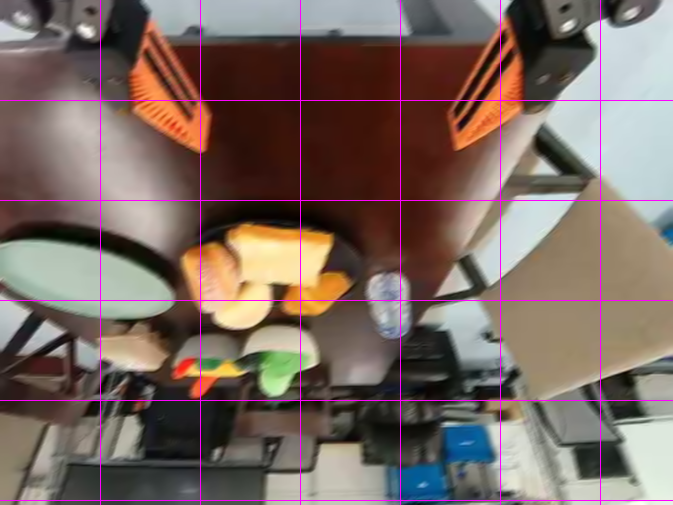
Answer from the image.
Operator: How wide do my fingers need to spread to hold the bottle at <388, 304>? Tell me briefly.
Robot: The bottle at <388, 304>: about 5.8 centimetres.
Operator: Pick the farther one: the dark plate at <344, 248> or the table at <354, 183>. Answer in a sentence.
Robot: That would be the dark plate.
